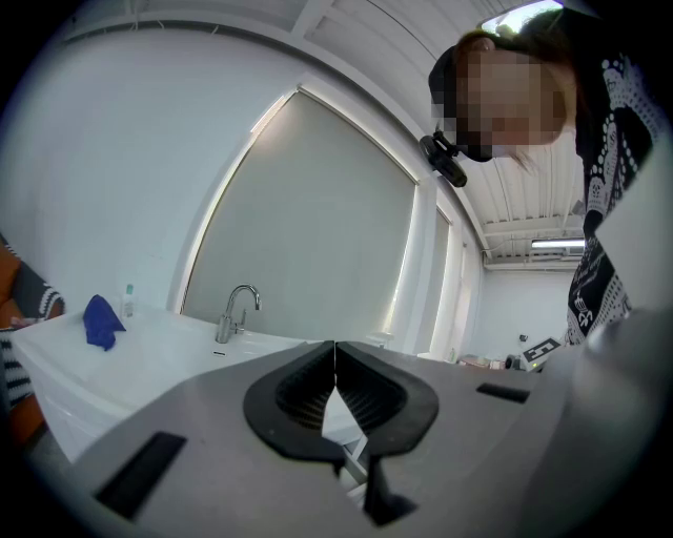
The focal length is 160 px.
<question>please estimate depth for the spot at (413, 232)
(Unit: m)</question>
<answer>The spot at (413, 232) sits about 1.540 m away.</answer>
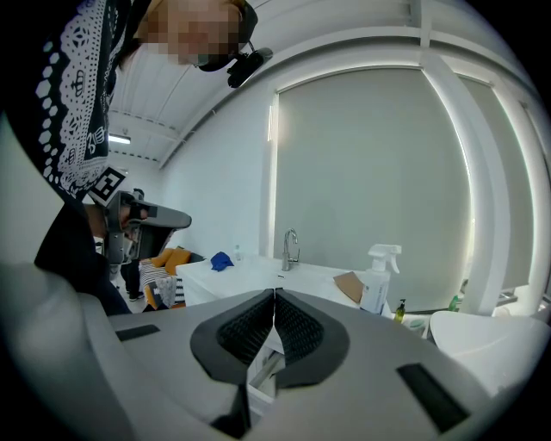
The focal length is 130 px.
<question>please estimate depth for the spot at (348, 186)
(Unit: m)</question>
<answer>The spot at (348, 186) sits about 0.794 m away.</answer>
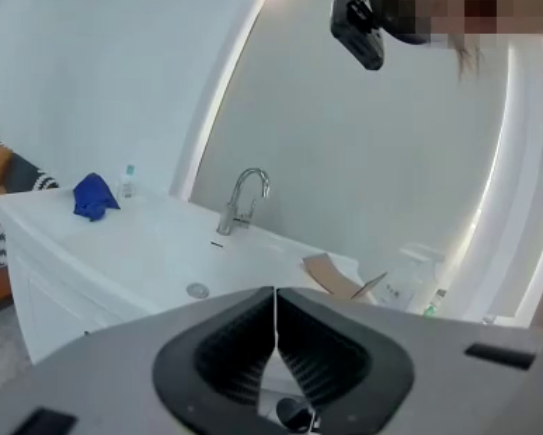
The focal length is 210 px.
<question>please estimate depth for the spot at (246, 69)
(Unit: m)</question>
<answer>The spot at (246, 69) sits about 0.813 m away.</answer>
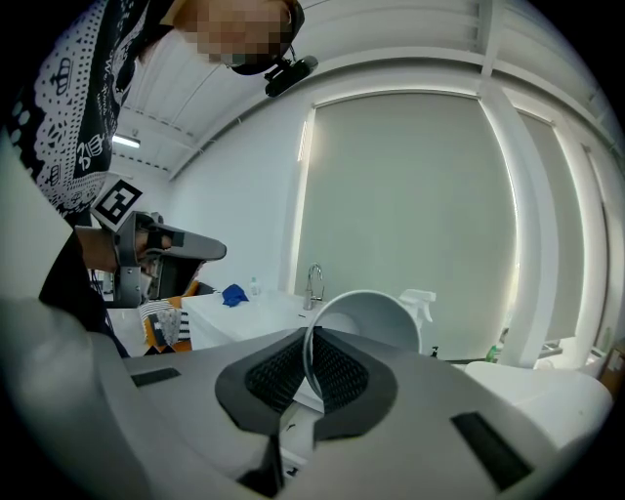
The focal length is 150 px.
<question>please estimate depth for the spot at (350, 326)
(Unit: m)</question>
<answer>The spot at (350, 326) sits about 0.126 m away.</answer>
